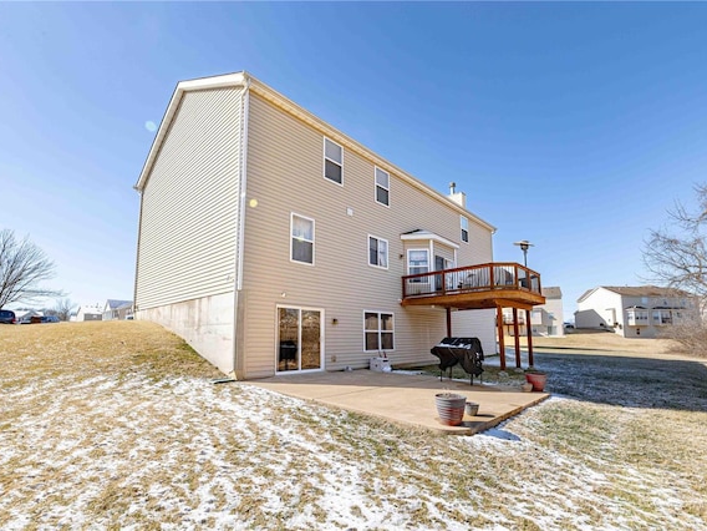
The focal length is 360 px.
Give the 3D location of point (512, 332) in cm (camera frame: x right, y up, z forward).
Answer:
(1739, -727, 3890)

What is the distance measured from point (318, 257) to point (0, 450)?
26.6ft

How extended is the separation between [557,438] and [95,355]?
35.0 feet

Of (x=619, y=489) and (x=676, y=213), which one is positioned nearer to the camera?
(x=619, y=489)

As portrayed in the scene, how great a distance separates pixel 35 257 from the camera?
32.3m

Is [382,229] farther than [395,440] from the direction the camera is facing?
Yes

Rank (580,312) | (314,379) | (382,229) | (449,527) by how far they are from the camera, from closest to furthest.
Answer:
(449,527) → (314,379) → (382,229) → (580,312)

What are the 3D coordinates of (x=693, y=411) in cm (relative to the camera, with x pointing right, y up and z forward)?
(749, -321, 773)

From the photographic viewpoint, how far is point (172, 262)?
43.2ft

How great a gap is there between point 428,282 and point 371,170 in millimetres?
4996

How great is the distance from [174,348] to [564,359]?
60.7ft

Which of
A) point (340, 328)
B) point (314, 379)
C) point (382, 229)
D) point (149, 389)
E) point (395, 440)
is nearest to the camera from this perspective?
point (395, 440)

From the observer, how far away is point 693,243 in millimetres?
16115

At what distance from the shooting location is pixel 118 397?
6.84m

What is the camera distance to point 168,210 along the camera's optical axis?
14.1 metres

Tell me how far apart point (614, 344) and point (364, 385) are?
34.7 meters

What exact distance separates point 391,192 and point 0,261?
115 ft

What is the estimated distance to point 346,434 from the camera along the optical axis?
17.4ft

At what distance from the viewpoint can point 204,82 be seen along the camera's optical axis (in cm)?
1177

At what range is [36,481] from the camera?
3.65 m

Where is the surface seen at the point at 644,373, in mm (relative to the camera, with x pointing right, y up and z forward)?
(11228, -4151, 13608)

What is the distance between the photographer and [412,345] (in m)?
14.7

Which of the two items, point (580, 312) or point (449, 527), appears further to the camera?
point (580, 312)
